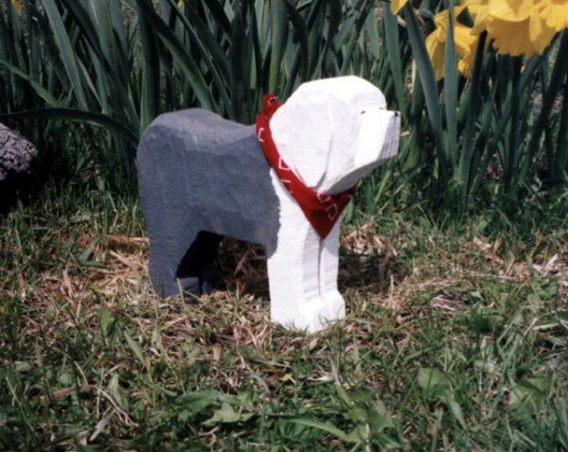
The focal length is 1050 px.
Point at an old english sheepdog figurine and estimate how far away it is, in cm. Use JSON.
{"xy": [264, 190], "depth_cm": 117.5}
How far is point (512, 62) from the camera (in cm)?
142.1
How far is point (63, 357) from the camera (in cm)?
116.4
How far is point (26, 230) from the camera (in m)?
1.406
